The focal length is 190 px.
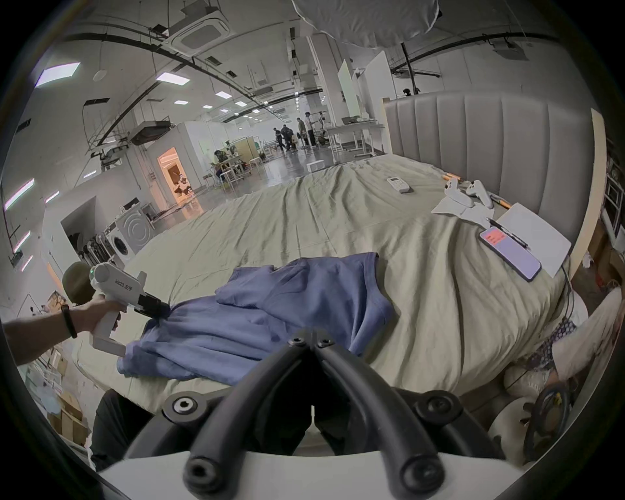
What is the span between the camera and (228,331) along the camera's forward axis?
275 mm

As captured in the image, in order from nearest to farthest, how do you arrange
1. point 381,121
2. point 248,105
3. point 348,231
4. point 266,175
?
point 348,231 → point 381,121 → point 266,175 → point 248,105

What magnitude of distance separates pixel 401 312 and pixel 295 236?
13.33 inches

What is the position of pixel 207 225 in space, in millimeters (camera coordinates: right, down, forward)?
(-524, -122, 824)

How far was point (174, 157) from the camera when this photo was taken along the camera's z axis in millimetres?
5337

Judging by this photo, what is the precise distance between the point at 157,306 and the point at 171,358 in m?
0.167

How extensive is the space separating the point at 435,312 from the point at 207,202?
17.016 feet

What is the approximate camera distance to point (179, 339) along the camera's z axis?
28.6 centimetres

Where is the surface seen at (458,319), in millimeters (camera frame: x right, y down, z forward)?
(206, 99, 196)

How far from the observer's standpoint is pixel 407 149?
0.834 meters

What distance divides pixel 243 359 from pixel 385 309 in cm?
22.3

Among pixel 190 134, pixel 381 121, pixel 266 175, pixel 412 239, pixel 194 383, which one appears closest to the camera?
pixel 194 383

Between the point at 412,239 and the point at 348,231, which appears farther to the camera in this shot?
the point at 348,231

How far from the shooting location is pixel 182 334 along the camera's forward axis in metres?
0.293

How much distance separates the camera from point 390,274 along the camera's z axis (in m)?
0.312

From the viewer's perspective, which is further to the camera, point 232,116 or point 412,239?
point 232,116

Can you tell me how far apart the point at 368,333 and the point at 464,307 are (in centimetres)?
15.8

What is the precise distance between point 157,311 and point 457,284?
64.1cm

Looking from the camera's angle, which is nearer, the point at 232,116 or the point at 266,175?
the point at 266,175

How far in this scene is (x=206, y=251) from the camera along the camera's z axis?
588mm

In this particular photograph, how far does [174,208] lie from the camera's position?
5.502 m

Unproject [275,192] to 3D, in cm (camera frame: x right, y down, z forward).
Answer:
(-19.6, -30.0, 92.0)

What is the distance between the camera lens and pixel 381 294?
10.50 inches
